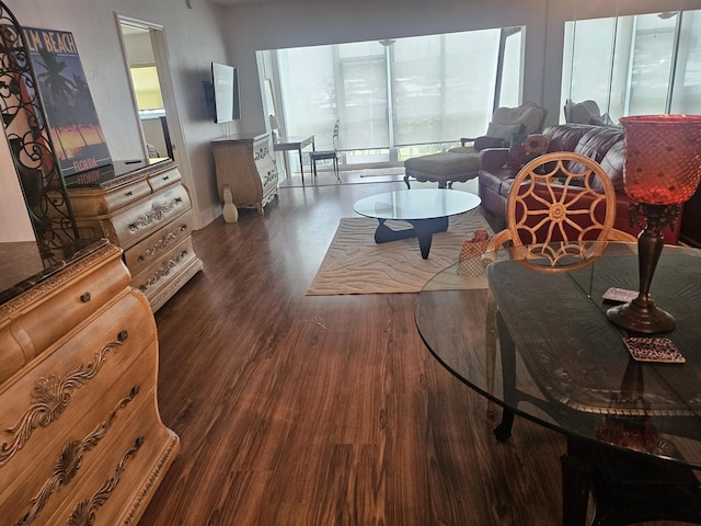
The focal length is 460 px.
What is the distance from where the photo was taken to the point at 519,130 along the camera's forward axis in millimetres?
5582

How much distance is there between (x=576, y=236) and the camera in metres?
3.38

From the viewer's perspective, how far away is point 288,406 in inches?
79.8

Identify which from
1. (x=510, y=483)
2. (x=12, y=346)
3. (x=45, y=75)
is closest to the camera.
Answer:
(x=12, y=346)

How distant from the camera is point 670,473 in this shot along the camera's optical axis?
1176 millimetres

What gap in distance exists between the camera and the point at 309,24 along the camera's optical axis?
6438 mm

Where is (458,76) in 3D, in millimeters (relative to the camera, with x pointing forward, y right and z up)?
(8070, 1884, 3261)

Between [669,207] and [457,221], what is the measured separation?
349 cm

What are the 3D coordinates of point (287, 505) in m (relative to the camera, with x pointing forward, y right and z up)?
(1.53, -0.21, -0.80)

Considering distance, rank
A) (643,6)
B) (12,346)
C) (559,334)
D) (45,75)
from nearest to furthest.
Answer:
(12,346), (559,334), (45,75), (643,6)

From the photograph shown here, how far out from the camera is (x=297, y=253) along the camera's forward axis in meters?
4.06

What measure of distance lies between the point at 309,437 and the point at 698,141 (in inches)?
61.6

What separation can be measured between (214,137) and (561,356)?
17.7 feet

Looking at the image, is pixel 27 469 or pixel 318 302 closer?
pixel 27 469

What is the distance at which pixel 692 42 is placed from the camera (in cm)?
418

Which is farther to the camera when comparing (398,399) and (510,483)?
(398,399)

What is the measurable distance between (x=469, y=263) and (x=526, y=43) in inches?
224

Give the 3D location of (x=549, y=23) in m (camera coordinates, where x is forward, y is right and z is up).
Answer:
(6.22, 2.67, 3.22)

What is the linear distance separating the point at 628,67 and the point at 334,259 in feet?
13.4

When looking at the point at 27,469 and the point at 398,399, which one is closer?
the point at 27,469

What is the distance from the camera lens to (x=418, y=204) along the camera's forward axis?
4152 mm

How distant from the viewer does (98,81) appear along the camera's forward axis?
11.5 ft

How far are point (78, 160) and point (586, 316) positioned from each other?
3189 mm
